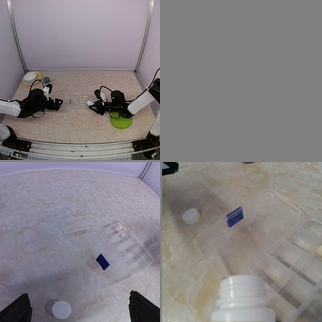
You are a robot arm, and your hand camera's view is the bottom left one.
Would lining up on the white cap at x=61, y=309 mean heading right? Answer: No.
Forward gap along the tool axis between gripper tips and the white cap at x=61, y=309? [millimeters] Tell me briefly. Answer: The white cap at x=61, y=309 is 31 millimeters ahead.
